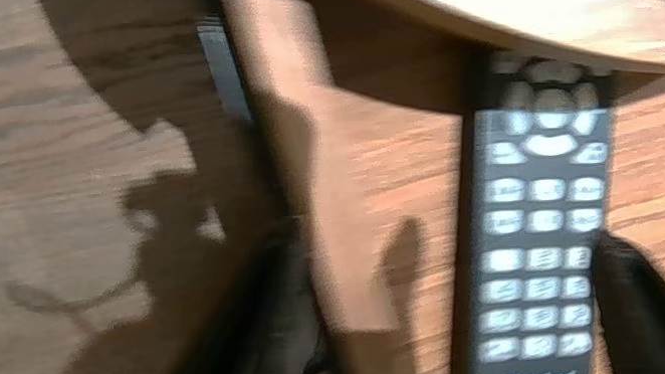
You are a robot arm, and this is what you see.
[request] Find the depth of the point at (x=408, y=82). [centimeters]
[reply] Its depth is about 22.1 cm.
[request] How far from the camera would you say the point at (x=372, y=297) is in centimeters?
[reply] 16.8 cm from the camera.
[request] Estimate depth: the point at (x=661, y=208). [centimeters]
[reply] About 23.7 cm from the camera.
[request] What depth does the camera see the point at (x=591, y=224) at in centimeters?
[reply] 21.6 cm.
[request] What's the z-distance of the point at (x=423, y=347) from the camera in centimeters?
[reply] Close to 23.1 cm.
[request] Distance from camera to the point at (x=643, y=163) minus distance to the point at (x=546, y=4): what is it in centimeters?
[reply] The point at (x=643, y=163) is 10.7 cm farther back.
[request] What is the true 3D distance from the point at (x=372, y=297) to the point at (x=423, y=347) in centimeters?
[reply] Around 7.3 cm, point to point.
